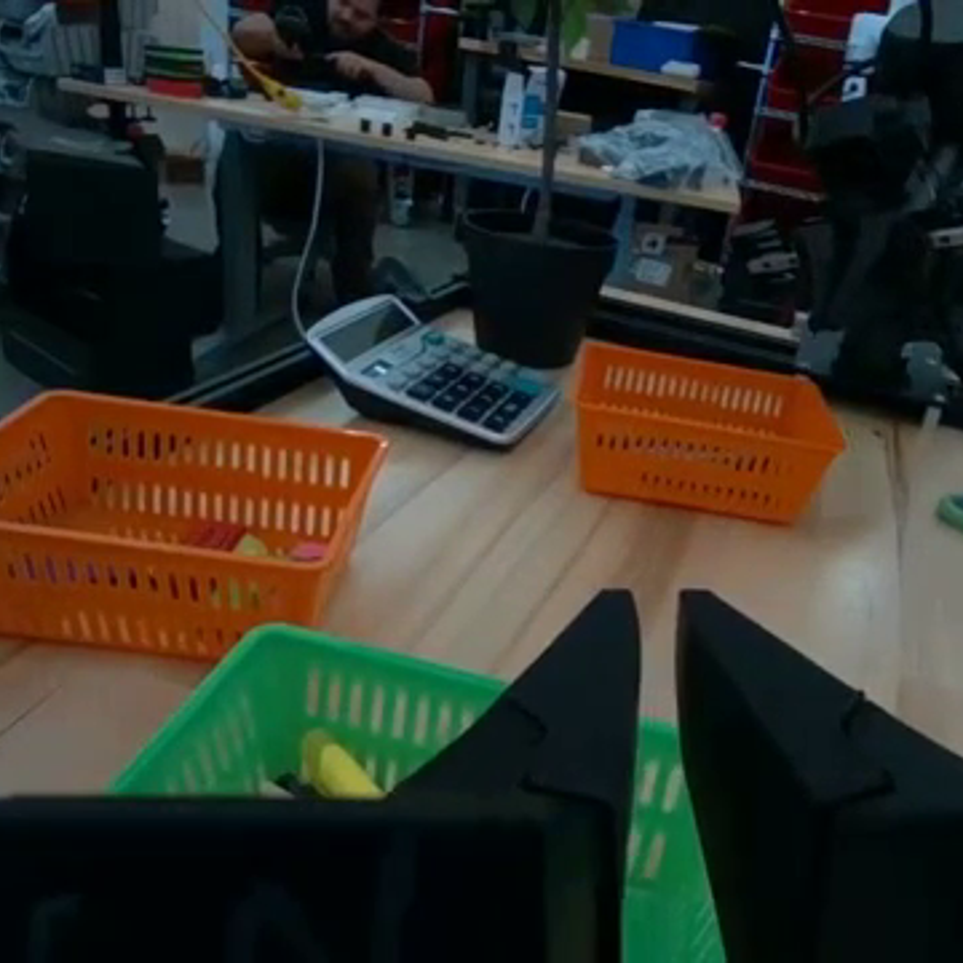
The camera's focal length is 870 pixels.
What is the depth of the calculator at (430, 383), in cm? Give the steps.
Real size ≈ 14.9 cm
Opposite edges: (317, 321), (523, 434)
Apparent size = √((523 - 317)² + (434 - 321)²) = 235 px
Distance = focal length · real size / apparent size = 870 · 14.9 / 235 = 55.2 cm
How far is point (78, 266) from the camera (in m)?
2.365
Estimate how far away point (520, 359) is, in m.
0.671
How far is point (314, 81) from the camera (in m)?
2.678
